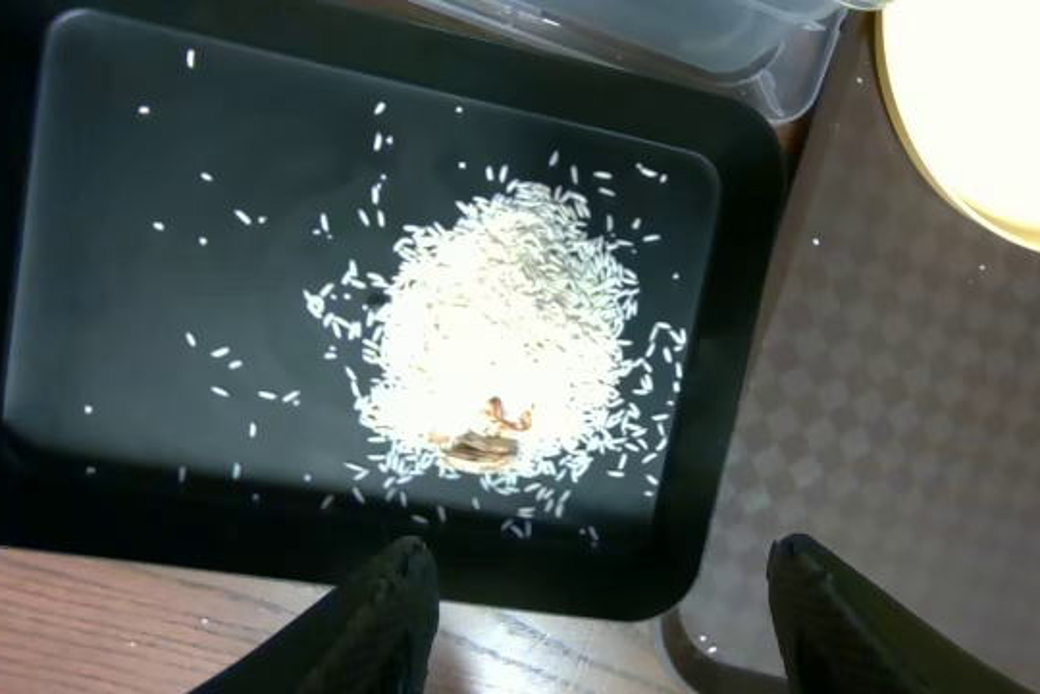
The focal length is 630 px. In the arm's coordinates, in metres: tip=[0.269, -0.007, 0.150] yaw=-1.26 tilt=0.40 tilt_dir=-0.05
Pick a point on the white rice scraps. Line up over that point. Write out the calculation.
White rice scraps: pixel (497, 357)
Spot straight below the gripper: (538, 399)
Error right in the image ≈ -0.016 m
Error up in the image ≈ 0.017 m
Image right, in the arm's axes = (cos(yaw), sin(yaw)) = (cos(-1.26), sin(-1.26)) = (0.306, -0.952)
Image up, in the arm's axes = (-sin(yaw), cos(yaw)) = (0.952, 0.306)
Move = error right × image right + error up × image up = -0.016 × (0.306, -0.952) + 0.017 × (0.952, 0.306) = (0.011, 0.020) m
Goal = tip + move = (0.269, -0.007) + (0.011, 0.020) = (0.280, 0.013) m
Distance to move = √(0.011² + 0.020²) = 0.023 m
Lined up to begin with (within 0.02 m)? 0.023 ≥ 0.02, so no
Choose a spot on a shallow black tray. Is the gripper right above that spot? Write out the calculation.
Shallow black tray: pixel (151, 290)
Spot straight below the gripper: (538, 399)
Error right in the image ≈ -0.141 m
Error up in the image ≈ 0.041 m
Image right, in the arm's axes = (cos(yaw), sin(yaw)) = (cos(-1.26), sin(-1.26)) = (0.306, -0.952)
Image up, in the arm's axes = (-sin(yaw), cos(yaw)) = (0.952, 0.306)
Move = error right × image right + error up × image up = -0.141 × (0.306, -0.952) + 0.041 × (0.952, 0.306) = (-0.004, 0.147) m
Goal = tip + move = (0.269, -0.007) + (-0.004, 0.147) = (0.265, 0.140) m
Distance to move = √((-0.004)² + 0.147²) = 0.147 m
Lined up (within 0.02 m)? 0.147 ≥ 0.02, so no
